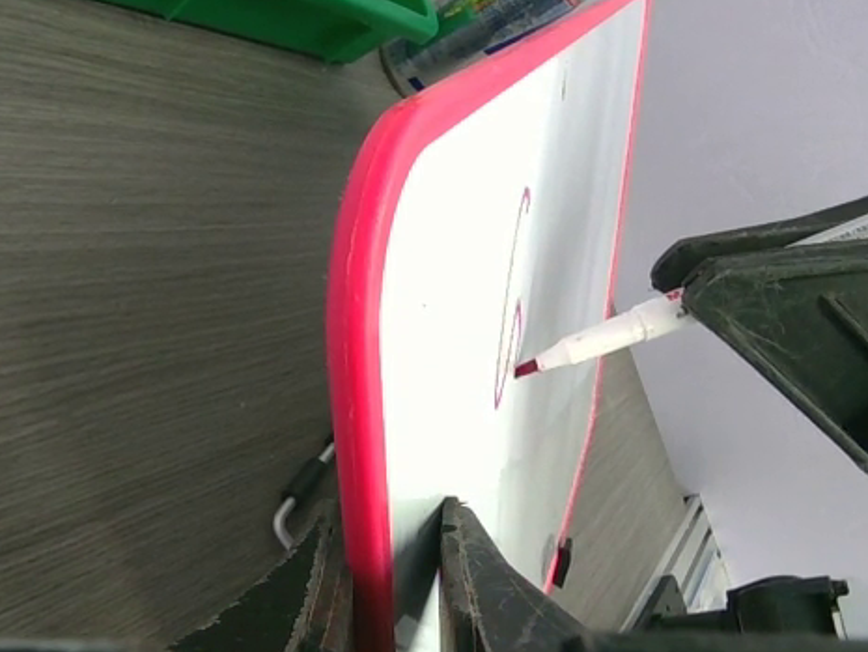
- Still short of the board seen at column 484, row 163 after the jaws advance 0.87 inches straight ahead? Answer yes or no. If it isn't there, say "missing".
= Yes
